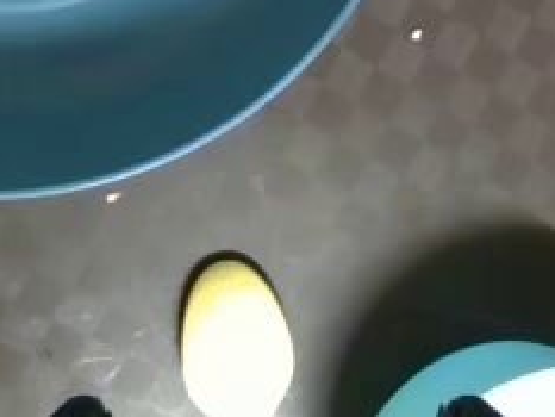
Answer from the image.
<question>Would you say the surface at (437, 391) sits under 5.3 inches away from the camera? Write 1 for yes and 0 for no.</question>
<answer>0</answer>
<question>Would you say the surface at (377, 227) sits under 20 inches away from the camera? Write 1 for yes and 0 for no.</question>
<answer>1</answer>
<question>Would you say the surface at (48, 36) sits under 4.2 inches away from the camera? Write 1 for yes and 0 for no.</question>
<answer>0</answer>
